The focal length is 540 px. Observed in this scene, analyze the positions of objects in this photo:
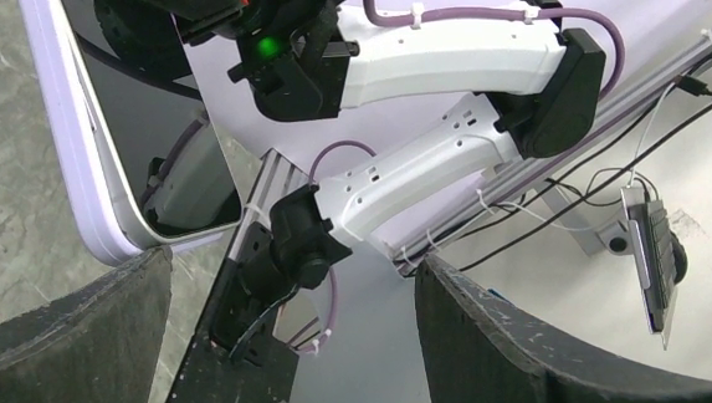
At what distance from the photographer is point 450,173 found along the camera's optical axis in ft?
1.692

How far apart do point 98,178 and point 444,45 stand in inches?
12.29

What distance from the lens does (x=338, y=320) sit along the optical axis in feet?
2.353

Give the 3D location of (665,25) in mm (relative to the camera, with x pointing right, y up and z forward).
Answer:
(428, 244, 772)

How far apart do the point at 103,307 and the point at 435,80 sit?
0.348m

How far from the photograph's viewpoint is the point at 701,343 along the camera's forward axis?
131.9 cm

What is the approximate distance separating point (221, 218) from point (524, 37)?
32.1 centimetres

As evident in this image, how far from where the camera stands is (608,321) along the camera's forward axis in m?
1.230

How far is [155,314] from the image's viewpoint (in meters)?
0.131

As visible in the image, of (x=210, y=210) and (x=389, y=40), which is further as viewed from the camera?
(x=389, y=40)

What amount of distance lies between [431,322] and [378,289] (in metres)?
0.723

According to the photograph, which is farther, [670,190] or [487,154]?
[670,190]

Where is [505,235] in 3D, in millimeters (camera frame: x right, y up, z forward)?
(242, -56, 900)

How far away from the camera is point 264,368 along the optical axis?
56.8cm

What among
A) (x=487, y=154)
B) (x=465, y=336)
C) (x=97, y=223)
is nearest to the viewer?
(x=465, y=336)

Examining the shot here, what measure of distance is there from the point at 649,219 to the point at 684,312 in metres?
0.763

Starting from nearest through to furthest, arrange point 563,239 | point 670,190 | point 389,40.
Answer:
1. point 389,40
2. point 563,239
3. point 670,190

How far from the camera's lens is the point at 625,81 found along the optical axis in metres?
0.787

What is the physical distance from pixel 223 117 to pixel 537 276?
72.0 cm

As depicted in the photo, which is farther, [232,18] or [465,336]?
[232,18]

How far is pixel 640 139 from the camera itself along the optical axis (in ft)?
2.580

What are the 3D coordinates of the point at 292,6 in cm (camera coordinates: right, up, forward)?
(-3.8, 11.6, 31.7)

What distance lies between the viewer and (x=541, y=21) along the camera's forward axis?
0.433 m
